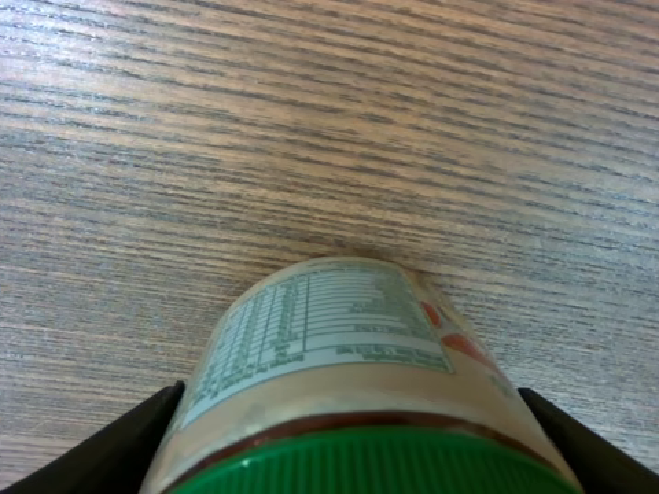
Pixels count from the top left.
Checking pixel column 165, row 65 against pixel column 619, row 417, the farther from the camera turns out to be pixel column 619, row 417.
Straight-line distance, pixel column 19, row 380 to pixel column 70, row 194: five centimetres.
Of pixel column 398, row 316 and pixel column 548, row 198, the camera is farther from pixel column 548, row 198.
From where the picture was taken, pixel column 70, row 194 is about ten centimetres away.
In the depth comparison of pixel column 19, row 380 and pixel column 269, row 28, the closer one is pixel column 269, row 28.
